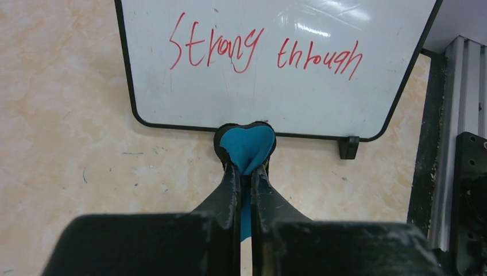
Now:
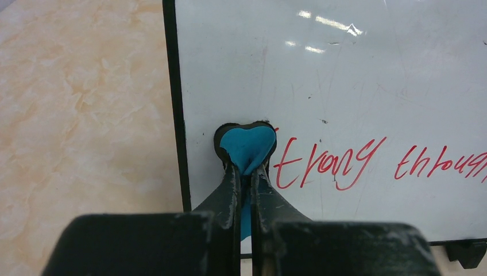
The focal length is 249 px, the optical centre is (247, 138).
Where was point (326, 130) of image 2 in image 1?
[218, 18]
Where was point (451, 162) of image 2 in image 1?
[319, 57]
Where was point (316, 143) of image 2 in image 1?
[213, 28]
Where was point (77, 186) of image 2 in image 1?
[65, 76]
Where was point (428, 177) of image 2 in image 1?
[304, 69]
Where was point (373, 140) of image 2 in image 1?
[254, 30]
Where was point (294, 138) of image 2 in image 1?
[197, 22]
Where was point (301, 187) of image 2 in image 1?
[208, 66]
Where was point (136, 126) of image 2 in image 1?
[115, 42]
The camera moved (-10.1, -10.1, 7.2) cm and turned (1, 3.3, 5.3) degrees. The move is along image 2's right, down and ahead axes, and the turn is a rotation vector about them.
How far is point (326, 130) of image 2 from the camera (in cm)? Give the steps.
Match in image 1: (218, 18)
Lens distortion: small
Corrected for the turn = (218, 18) rotated by (-1, -3.3, -5.3) degrees = (193, 26)
Disparity in x = 193 - 326 = -133 px
Pixels from centre = 193 - 247 = -54 px
Depth = (focal length * move right - pixels from centre * move ahead) / disparity = (249 * (-10.1) - (-54) * 7.2) / (-133) = (-2514.9 - (-388.8)) / (-133) = -2126.1 / (-133) = 16.0 cm
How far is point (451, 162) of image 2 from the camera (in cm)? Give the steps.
Match in image 1: (319, 57)
Lens distortion: small
Corrected for the turn = (319, 57) rotated by (-1, -3.3, -5.3) degrees = (296, 57)
Disparity in x = 296 - 451 = -155 px
Pixels from centre = 296 - 247 = 49 px
Depth = (focal length * move right - pixels from centre * move ahead) / disparity = (249 * (-10.1) - 49 * 7.2) / (-155) = (-2514.9 - 352.8) / (-155) = -2867.7 / (-155) = 18.5 cm
